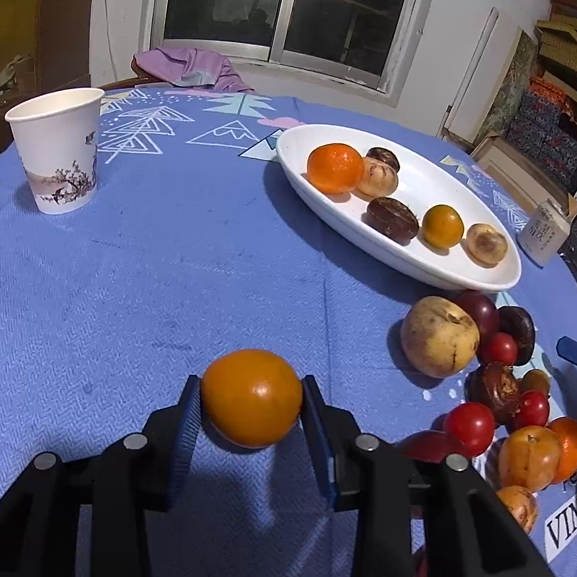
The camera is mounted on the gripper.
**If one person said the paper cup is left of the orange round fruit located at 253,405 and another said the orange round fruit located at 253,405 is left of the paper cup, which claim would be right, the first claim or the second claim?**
The first claim.

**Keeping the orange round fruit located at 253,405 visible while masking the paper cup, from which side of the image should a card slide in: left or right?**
Left.

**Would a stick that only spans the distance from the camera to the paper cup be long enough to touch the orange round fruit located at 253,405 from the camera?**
Yes.

